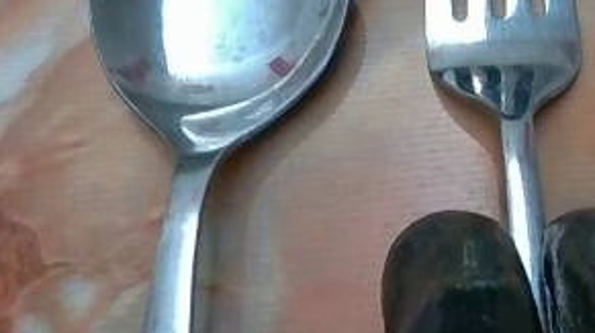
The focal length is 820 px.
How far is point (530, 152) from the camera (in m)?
0.118
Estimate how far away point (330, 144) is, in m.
0.125
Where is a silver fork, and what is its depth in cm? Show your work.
Location: (516, 60)
Edges: (428, 56), (580, 52)
Size in the image = sqrt((580 - 428)^2 + (56 - 52)^2) = 152 px
True size ≈ 2.3 cm
Depth = focal length * true size / size in the image = 820 * 2.3 / 152 = 12.4 cm
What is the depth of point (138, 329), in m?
0.114
